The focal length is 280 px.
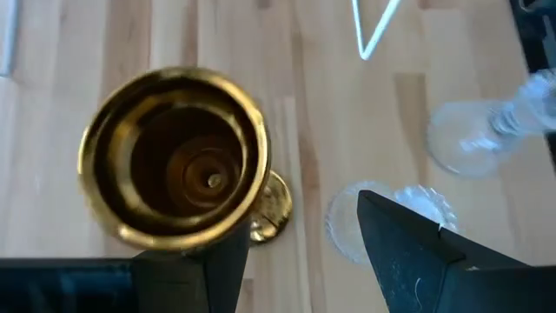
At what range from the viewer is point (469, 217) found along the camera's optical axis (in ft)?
0.802

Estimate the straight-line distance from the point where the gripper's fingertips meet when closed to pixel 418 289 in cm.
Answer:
4.9

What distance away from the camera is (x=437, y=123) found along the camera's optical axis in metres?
0.260

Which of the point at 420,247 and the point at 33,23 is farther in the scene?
the point at 33,23

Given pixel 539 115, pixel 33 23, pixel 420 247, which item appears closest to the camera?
pixel 420 247

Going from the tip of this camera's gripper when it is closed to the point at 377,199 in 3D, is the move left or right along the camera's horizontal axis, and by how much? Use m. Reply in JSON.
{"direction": "right", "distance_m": 0.023}

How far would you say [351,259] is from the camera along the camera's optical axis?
0.234 meters

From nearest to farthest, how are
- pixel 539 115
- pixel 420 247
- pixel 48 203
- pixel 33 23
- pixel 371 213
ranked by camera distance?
pixel 420 247 < pixel 371 213 < pixel 539 115 < pixel 48 203 < pixel 33 23

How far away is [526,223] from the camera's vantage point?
9.63 inches

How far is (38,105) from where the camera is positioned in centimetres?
25.4

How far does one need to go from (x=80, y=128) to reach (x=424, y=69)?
0.327 m

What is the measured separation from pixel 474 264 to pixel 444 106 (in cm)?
25.1

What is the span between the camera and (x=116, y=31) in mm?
272

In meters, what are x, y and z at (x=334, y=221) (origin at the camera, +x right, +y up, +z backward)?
(0.047, -0.053, -0.241)

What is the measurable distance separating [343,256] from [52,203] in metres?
0.250

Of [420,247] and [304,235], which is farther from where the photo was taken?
[304,235]

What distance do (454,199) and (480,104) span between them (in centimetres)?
9.8

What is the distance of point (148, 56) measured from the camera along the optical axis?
0.878ft

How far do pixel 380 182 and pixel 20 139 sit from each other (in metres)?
0.321

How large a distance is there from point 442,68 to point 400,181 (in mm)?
124

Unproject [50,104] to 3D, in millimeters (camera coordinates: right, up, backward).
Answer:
(-209, 50, -254)

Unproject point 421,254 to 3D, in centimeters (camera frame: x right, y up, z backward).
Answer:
(3.4, -2.3, -6.6)

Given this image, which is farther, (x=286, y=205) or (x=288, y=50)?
(x=288, y=50)

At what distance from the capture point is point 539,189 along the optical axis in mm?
252

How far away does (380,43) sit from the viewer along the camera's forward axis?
27.8cm

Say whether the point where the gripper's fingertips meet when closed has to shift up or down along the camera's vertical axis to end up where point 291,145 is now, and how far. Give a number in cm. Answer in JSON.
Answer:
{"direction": "up", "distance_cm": 3.1}

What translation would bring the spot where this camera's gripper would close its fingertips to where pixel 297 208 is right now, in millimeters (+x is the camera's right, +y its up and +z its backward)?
(5, -23, -132)
